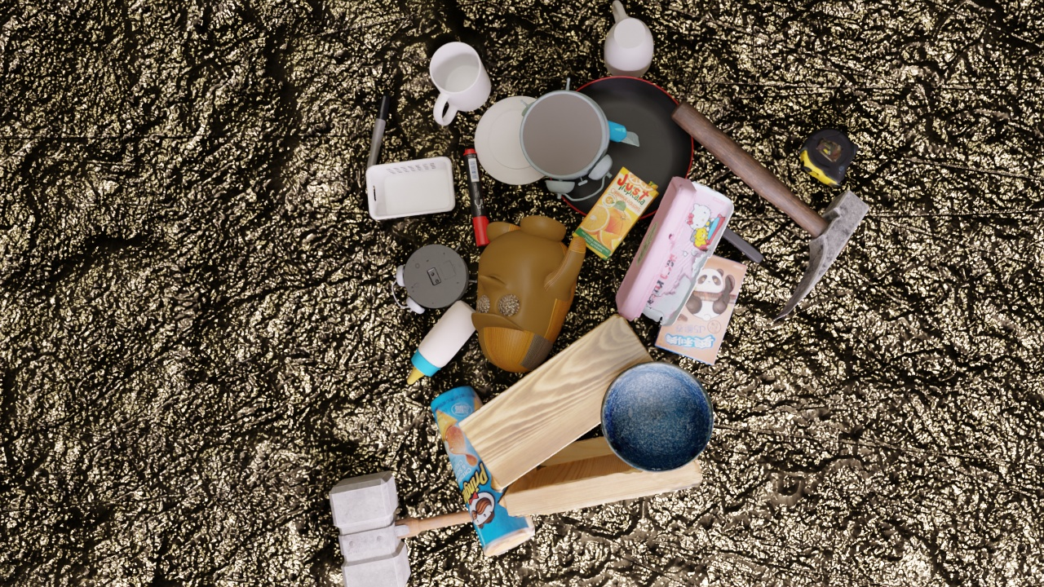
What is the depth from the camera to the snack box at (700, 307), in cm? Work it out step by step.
Edges: (720, 256), (683, 355)
Actual span parallel to the image plane ≈ 15.1 cm
Span in pixels = √((720 − 683)² + (355 − 256)²) = 106 px
Focal length ≈ 750 px
Distance from the camera = focal length × actual span ÷ span in pixels = 750 × 15.1 ÷ 106 = 106.8 cm
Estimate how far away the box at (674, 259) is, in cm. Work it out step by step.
Edges: (699, 183), (633, 320)
Actual span parallel to the image plane ≈ 20.6 cm
Span in pixels = √((699 − 633)² + (320 − 183)²) = 152 px
Distance from the camera = focal length × actual span ÷ span in pixels = 750 × 20.6 ÷ 152 = 101.6 cm
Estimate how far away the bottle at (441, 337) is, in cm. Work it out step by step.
Edges: (471, 307), (408, 384)
Actual span parallel to the image plane ≈ 14.8 cm
Span in pixels = √((471 − 408)² + (384 − 307)²) = 99 px
Distance from the camera = focal length × actual span ÷ span in pixels = 750 × 14.8 ÷ 99 = 112.1 cm
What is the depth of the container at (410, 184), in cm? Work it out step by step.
Edges: (366, 192), (453, 182)
Actual span parallel to the image plane ≈ 13.2 cm
Span in pixels = √((453 − 366)² + (192 − 182)²) = 88 px
Distance from the camera = focal length × actual span ÷ span in pixels = 750 × 13.2 ÷ 88 = 112.5 cm
